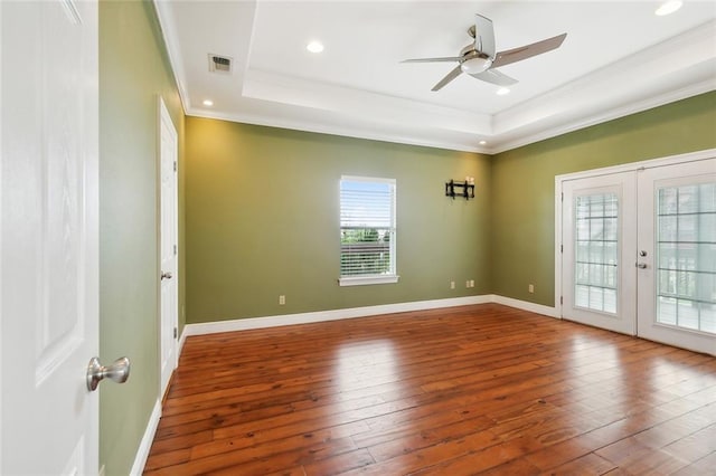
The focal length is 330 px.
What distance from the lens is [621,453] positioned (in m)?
1.94

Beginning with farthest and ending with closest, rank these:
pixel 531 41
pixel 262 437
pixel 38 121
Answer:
1. pixel 531 41
2. pixel 262 437
3. pixel 38 121

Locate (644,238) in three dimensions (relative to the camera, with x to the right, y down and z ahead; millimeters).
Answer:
(3484, 7, 3988)

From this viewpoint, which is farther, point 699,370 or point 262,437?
point 699,370

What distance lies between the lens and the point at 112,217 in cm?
139

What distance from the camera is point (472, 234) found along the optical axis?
597 cm

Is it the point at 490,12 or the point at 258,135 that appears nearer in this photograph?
the point at 490,12

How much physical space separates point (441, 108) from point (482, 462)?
14.6ft

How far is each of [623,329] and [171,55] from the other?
5837 mm

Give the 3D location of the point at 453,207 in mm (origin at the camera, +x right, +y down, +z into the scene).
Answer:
(1686, -542, 5789)

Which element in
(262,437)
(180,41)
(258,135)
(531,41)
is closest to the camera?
(262,437)

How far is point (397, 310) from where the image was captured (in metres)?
5.29

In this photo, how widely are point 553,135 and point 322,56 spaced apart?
372 centimetres

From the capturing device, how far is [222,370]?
10.1ft

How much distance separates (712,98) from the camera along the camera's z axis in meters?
3.42

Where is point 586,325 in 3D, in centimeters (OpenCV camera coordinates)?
(318, 122, 457)

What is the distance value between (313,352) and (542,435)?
7.15ft

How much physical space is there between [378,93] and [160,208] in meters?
3.23

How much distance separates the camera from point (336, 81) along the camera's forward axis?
4074 millimetres

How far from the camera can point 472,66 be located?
9.79 ft

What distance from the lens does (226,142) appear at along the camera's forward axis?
14.0 feet

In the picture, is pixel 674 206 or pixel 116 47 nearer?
pixel 116 47

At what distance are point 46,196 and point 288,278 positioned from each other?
4107 mm
